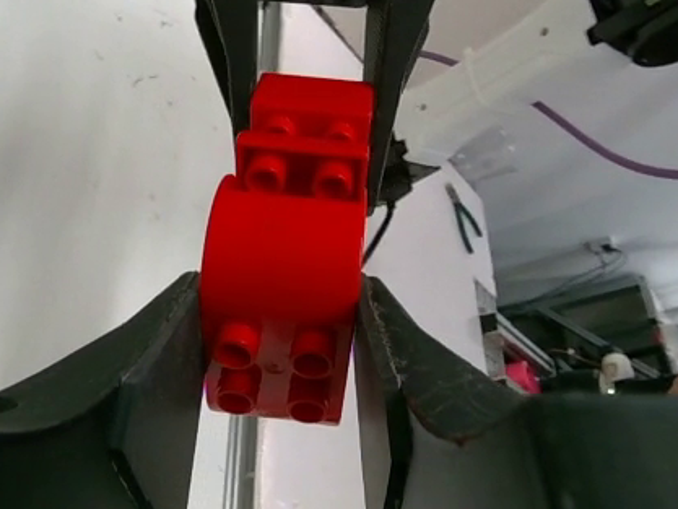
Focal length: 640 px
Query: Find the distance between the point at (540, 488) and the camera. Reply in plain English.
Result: I'd say 3.9 centimeters.
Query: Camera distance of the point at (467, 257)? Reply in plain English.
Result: 106.6 centimeters from the camera.
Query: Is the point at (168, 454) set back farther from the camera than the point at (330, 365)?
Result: No.
